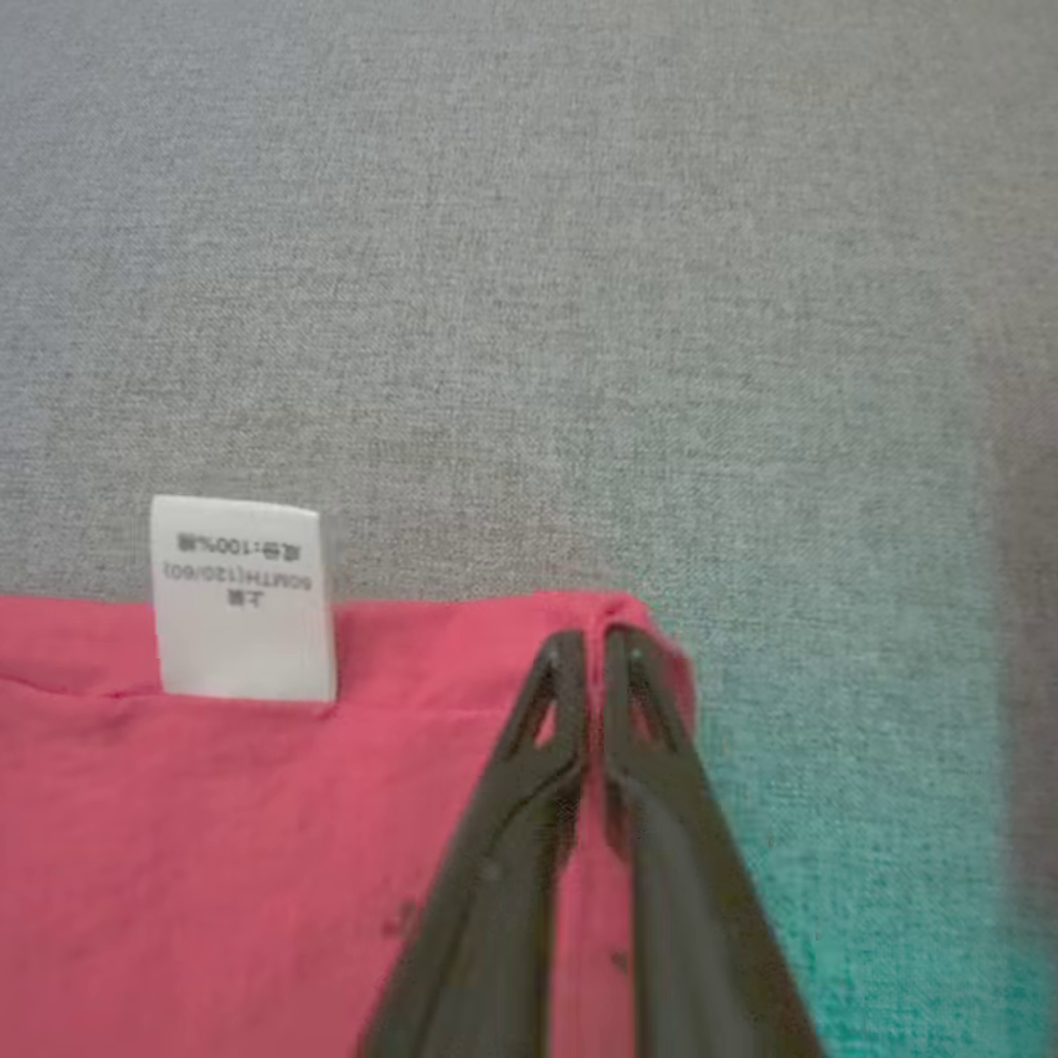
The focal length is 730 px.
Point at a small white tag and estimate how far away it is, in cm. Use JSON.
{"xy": [237, 560], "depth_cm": 10.7}
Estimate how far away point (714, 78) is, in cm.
17.5
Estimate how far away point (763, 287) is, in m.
0.149
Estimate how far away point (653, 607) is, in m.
0.124
